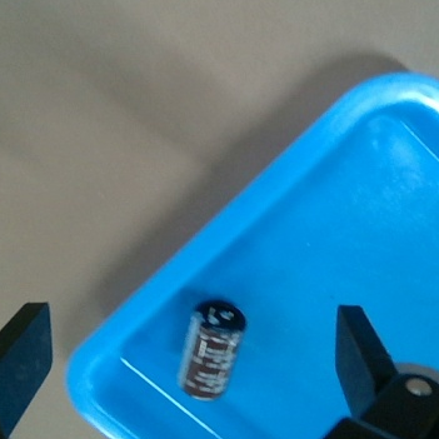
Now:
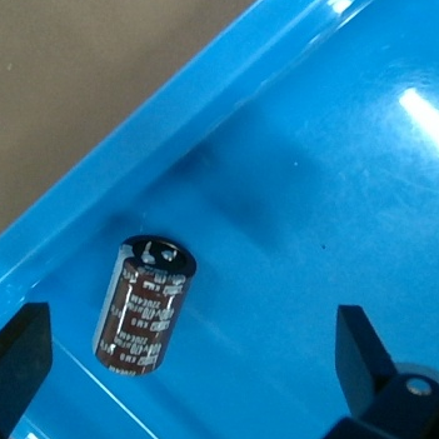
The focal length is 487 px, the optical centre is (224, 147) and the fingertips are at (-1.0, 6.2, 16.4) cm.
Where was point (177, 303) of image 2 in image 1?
[236, 350]
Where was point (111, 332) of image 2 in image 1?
[193, 372]
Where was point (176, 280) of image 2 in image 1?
[235, 334]
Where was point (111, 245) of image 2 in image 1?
[184, 311]
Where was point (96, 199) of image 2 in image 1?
[180, 281]
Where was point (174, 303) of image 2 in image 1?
[234, 350]
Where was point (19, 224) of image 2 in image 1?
[127, 304]
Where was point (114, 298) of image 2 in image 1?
[193, 349]
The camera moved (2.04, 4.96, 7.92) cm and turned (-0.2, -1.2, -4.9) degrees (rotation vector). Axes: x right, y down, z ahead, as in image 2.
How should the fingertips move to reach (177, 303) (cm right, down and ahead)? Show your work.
Same point in image 1: (236, 350)
Lens distortion: small
Without the rotation = (236, 350) rotated by (0.2, 1.2, 4.9) degrees = (229, 349)
Shift in x = 229 - 177 = 52 px
Pixels from centre = 229 - 224 = 5 px
Depth = (focal length · move right - pixels from centre · move ahead) / shift = (487 · 2.04 - 5 · 7.92) / 52 = (993.48 - 39.6) / 52 = 953.88 / 52 = 18.3 cm
Right of the camera = (x - centre x) · depth / focal length = (177 - 224) · 18.3 / 487 = -1.8 cm
Down from the camera = (y - centre y) · depth / focal length = (303 - 147) · 18.3 / 487 = 5.9 cm
Offset = (right, down, depth) - fingertips = (-1.8, 5.9, 18.3) - (-1.0, 6.2, 16.4) = (-0.8, -0.3, 1.9) cm
Would the fingertips close on that exact spot? no
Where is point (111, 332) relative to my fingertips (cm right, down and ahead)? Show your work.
Same point in image 1: (193, 372)
Lens distortion: small
Without the rotation = (193, 372) rotated by (0.2, 1.2, 4.9) degrees = (184, 367)
Shift in x = 184 - 111 = 73 px
Pixels from centre = 184 - 224 = -40 px
Depth = (focal length · move right - pixels from centre · move ahead) / shift = (487 · 2.04 - (-40) · 7.92) / 73 = (993.48 - (-316.8)) / 73 = 1310.28 / 73 = 17.9 cm
Right of the camera = (x - centre x) · depth / focal length = (111 - 224) · 17.9 / 487 = -4.2 cm
Down from the camera = (y - centre y) · depth / focal length = (332 - 147) · 17.9 / 487 = 6.8 cm
Offset = (right, down, depth) - fingertips = (-4.2, 6.8, 17.9) - (-1.0, 6.2, 16.4) = (-3.2, 0.6, 1.5) cm
Would the fingertips close on that exact spot? maybe
